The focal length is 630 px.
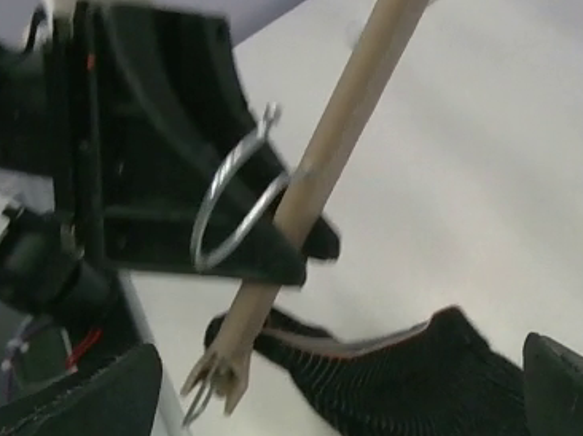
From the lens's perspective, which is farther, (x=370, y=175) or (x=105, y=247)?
(x=370, y=175)

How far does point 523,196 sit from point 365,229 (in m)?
0.150

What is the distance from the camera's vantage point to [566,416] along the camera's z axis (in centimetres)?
10.9

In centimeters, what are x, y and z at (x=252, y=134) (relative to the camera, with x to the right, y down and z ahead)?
(-1.6, -3.6, 28.3)

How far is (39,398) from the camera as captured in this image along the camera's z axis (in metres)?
0.107

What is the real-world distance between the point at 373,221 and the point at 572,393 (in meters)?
0.502

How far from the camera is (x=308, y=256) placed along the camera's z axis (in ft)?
0.903

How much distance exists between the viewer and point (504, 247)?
53.6cm

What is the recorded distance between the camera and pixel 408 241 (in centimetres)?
57.8

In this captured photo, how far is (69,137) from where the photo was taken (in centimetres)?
24.9

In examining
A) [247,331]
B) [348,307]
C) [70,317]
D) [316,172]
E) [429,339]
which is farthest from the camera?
[70,317]

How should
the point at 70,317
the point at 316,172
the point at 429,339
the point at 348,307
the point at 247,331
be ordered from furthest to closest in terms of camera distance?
the point at 70,317
the point at 348,307
the point at 429,339
the point at 247,331
the point at 316,172

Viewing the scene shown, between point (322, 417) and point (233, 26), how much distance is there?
554 mm

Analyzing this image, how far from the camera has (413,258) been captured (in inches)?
22.29

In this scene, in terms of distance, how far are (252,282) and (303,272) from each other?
21 millimetres

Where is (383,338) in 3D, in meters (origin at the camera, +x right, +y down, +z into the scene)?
(0.077, 0.101, 0.518)

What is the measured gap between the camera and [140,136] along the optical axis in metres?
0.246

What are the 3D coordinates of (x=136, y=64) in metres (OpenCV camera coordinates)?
(-0.055, -0.055, 0.239)

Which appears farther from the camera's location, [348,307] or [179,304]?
[179,304]

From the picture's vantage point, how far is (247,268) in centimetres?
24.8

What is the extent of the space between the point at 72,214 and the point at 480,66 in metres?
0.523

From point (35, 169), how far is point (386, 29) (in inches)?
6.33
